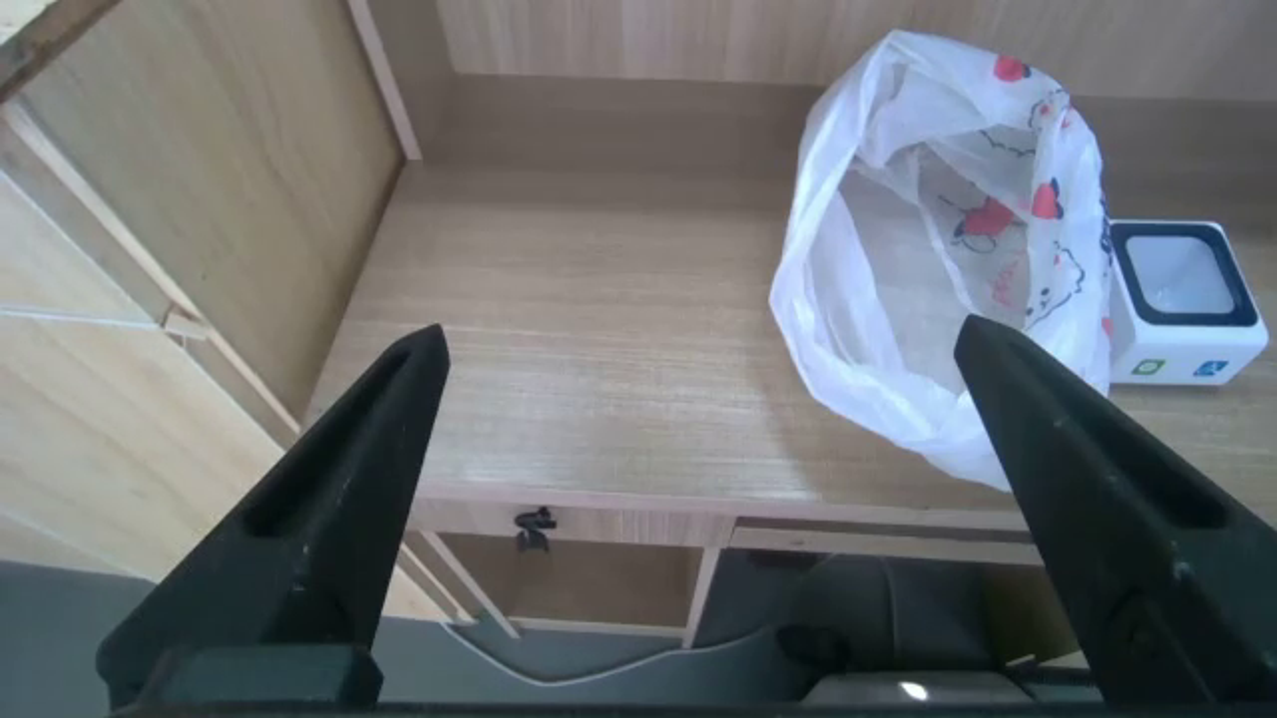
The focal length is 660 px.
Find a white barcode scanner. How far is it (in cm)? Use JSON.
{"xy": [1188, 280], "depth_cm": 47.0}
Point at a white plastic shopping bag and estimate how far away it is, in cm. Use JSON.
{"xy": [938, 260], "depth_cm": 55.1}
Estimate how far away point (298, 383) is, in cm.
50.0
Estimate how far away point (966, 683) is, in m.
1.021
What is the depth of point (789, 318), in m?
0.456
